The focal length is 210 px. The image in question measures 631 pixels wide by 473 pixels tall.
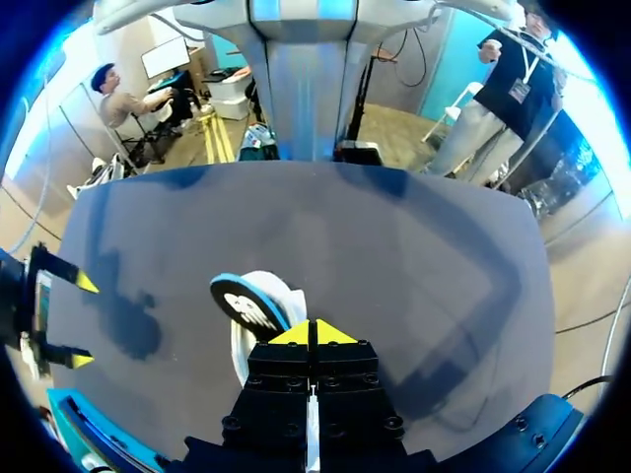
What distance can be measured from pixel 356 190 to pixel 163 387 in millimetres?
512

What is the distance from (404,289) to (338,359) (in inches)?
10.70

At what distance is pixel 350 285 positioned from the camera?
12.16 inches

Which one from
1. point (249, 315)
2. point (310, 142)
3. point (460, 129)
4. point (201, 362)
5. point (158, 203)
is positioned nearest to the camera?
point (249, 315)

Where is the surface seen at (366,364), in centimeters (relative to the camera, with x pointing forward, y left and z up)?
(7.2, -2.1, -5.0)

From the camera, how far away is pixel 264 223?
34.8cm

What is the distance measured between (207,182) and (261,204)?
142 millimetres

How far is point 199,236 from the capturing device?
13.17 inches

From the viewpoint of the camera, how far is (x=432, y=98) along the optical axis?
5.235ft

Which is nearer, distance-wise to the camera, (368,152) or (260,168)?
(260,168)

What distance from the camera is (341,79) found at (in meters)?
0.49

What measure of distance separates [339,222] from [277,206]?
11.3 cm

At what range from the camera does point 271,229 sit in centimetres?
34.4

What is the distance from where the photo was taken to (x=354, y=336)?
10.90 inches

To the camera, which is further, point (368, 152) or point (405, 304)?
point (368, 152)

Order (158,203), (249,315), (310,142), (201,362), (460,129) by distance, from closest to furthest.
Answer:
(249,315)
(201,362)
(158,203)
(310,142)
(460,129)

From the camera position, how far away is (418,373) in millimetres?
248

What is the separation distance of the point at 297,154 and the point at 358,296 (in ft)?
2.03

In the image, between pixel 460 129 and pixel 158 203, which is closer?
pixel 158 203

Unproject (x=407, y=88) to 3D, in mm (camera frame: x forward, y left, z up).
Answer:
(1572, -974, 1594)

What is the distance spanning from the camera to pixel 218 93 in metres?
1.40

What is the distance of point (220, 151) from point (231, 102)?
1.651ft

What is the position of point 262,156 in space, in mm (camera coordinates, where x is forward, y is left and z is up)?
(1007, 268, 446)
